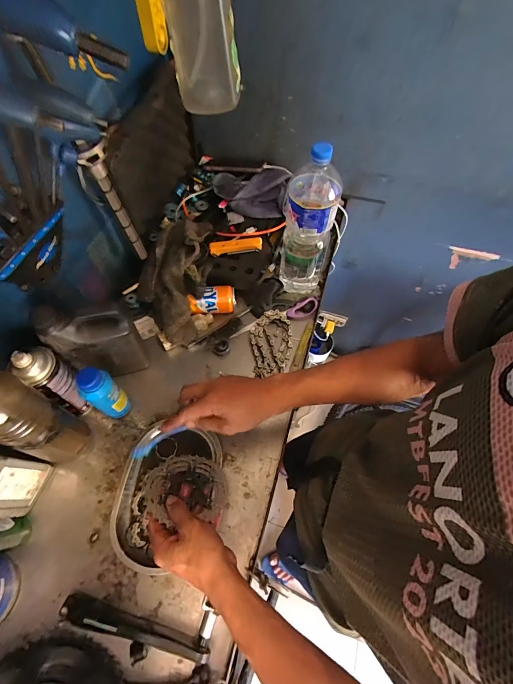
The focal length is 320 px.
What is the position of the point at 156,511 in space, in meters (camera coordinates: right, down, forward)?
(-0.139, 0.234, 0.441)

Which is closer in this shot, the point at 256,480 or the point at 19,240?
the point at 19,240

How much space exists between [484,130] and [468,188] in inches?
5.52

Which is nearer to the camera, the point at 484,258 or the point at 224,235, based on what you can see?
the point at 224,235

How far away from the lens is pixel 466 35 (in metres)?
0.478

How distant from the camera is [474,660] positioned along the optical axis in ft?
0.602

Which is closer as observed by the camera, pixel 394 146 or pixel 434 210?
pixel 394 146

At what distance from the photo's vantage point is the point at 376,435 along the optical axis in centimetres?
40.2

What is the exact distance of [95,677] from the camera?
1.358 feet

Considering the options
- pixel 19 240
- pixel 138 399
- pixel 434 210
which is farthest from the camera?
pixel 434 210

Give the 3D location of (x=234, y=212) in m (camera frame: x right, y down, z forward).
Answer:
(-0.051, -0.301, 0.742)

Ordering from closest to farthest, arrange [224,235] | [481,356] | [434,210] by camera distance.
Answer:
[481,356] < [224,235] < [434,210]

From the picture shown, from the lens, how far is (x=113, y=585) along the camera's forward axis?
1.556 ft

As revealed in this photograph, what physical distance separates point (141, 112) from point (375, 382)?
1.893 feet

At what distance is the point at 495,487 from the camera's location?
20.2 centimetres

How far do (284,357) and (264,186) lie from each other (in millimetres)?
419

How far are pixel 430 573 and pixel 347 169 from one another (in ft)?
2.774

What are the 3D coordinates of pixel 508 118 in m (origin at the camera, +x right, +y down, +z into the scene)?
(0.512, -0.454, 0.648)

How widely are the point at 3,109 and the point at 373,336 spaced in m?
1.312

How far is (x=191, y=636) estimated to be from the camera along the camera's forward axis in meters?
0.448

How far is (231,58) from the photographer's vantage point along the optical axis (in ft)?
0.924

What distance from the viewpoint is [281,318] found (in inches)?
27.02

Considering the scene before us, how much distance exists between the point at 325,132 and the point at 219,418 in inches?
27.45
